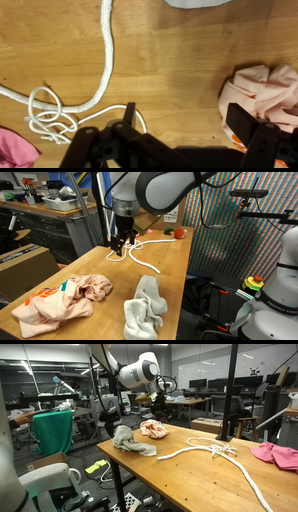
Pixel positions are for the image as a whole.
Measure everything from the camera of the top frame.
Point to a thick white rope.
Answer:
(108, 54)

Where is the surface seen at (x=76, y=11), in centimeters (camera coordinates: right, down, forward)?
(-11.5, -11.5, 26.7)

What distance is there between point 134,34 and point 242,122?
0.204 meters

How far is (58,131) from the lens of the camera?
39.9cm

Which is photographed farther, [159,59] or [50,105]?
[50,105]

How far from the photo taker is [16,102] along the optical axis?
37.1 centimetres

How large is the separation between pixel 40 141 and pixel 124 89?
0.278 meters

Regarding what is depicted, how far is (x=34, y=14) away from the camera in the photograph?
0.276 m

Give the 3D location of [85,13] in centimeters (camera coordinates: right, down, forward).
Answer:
(-10.0, -11.2, 26.7)

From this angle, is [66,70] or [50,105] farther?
[50,105]

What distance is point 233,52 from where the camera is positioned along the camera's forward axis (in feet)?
0.891

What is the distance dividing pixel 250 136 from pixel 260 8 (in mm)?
200

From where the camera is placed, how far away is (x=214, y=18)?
0.251 m

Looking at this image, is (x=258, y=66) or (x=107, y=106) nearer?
(x=258, y=66)

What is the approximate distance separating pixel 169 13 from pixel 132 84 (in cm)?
13.7

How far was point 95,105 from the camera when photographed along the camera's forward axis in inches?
13.90

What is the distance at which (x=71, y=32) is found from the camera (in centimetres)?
28.4

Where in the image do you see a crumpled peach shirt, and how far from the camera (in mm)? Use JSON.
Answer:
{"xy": [263, 91], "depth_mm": 258}

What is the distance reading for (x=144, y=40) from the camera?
27.7 cm
